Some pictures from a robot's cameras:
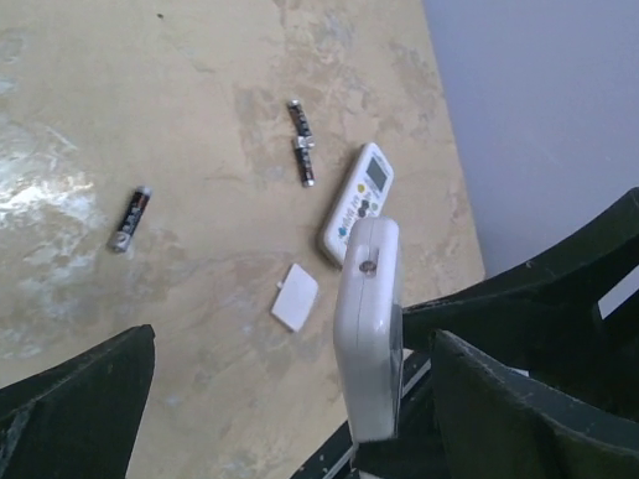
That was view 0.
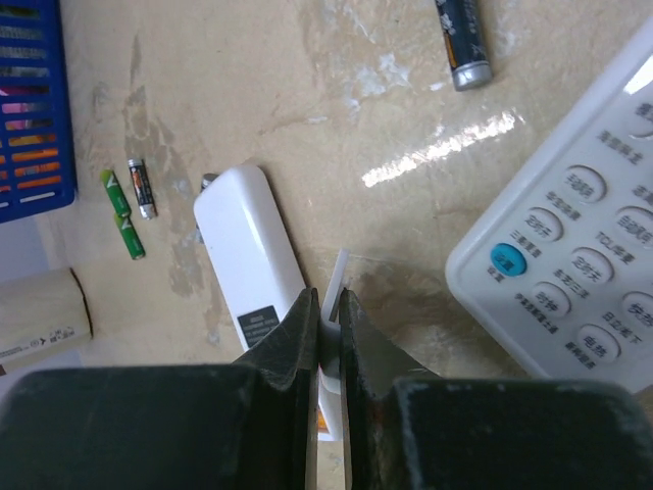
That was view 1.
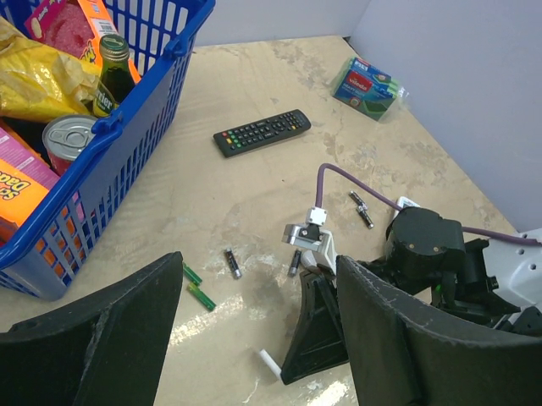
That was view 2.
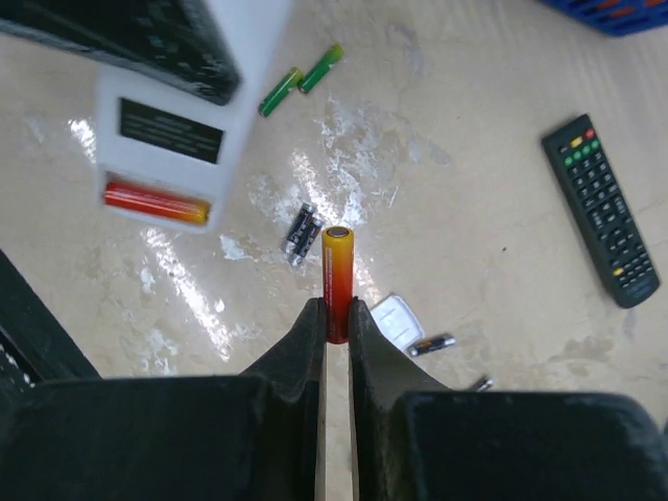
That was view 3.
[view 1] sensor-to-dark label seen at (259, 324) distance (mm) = 188
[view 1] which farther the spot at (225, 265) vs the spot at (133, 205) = spot at (133, 205)
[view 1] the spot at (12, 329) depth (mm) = 471
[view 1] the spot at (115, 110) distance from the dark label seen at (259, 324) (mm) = 221
